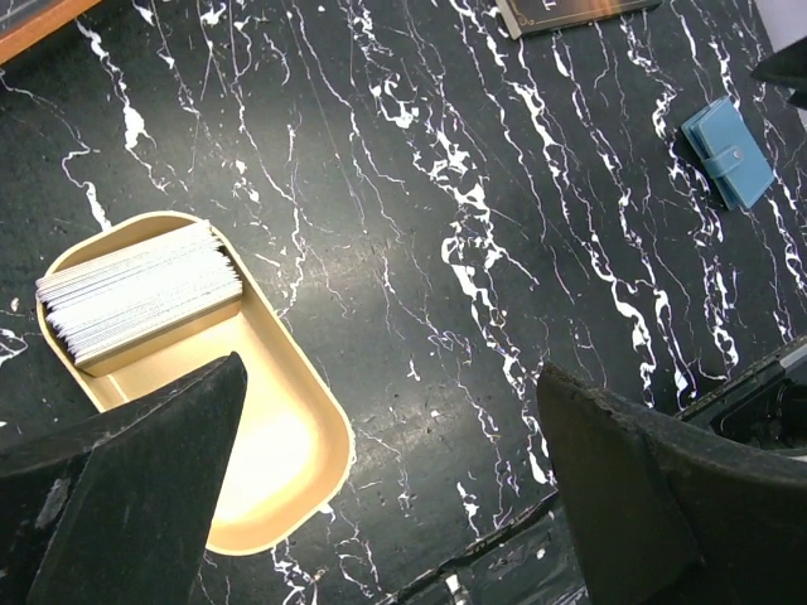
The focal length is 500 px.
Prompt: How far is the tray at pixel (293, 450) beyond where the jaws currently end, along the gripper axis? Report lengths in inches. Roughly is fine. Number only.
Response: 2

Prompt: which way to nudge the arm for the tray at pixel (293, 450), left or right
Response: left

